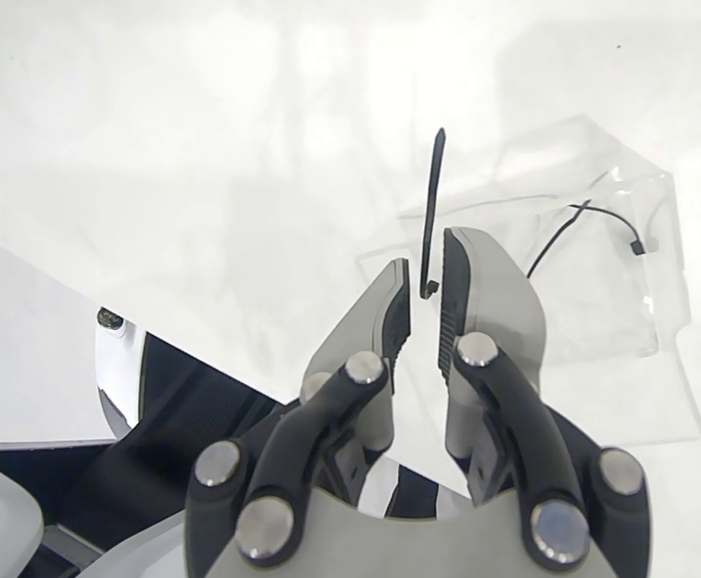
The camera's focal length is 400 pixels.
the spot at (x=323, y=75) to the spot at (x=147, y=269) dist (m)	0.143
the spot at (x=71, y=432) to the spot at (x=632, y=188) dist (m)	1.969
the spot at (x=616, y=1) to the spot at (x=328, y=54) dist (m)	0.094
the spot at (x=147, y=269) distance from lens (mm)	225
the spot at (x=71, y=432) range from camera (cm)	163.4
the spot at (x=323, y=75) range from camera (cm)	14.3
